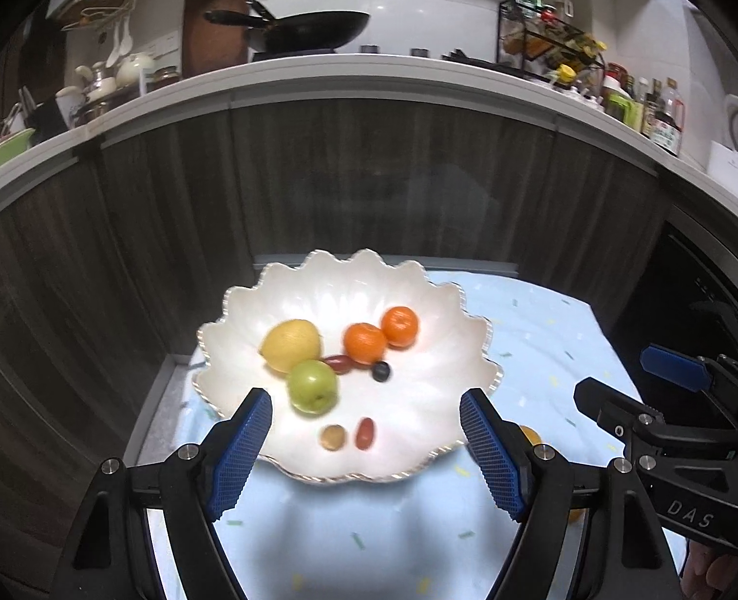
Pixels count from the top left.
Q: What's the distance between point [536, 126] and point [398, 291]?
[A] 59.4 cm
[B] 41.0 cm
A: B
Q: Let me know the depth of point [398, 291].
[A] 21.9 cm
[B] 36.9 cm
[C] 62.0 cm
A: B
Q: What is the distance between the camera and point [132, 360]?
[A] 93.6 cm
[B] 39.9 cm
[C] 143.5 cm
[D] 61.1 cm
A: D
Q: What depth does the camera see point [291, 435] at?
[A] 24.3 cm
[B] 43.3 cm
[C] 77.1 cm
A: A
